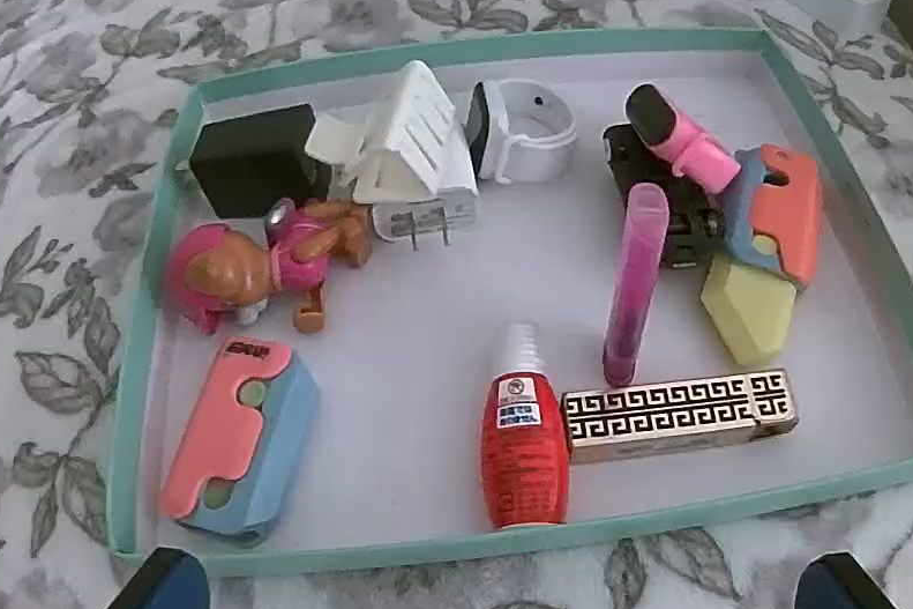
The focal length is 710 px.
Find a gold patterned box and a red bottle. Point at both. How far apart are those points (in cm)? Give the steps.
Gold patterned box: at (679, 416), depth ~ 22.9 cm
Red bottle: at (519, 451), depth ~ 22.0 cm
Offset across the image ~ 5.4 cm
Depth offset = 22.9 - 22.0 = 0.9 cm
Straight-line distance = sqrt(offset across the image**2 + depth offset**2) = sqrt(5.4**2 + 0.9**2) = 5.5 cm
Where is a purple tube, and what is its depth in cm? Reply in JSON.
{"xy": [634, 282], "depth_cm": 20.4}
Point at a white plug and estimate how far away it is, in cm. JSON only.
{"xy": [428, 214], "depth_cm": 27.5}
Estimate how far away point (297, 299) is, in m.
0.27
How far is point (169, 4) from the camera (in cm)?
41.1
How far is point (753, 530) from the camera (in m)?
0.22
